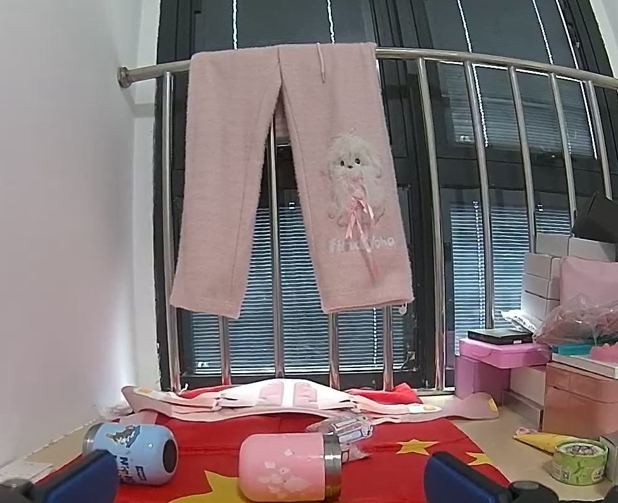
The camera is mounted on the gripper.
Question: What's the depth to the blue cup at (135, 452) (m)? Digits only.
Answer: 0.497

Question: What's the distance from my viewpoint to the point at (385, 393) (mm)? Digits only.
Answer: 985

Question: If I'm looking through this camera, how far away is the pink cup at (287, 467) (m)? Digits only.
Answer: 0.455

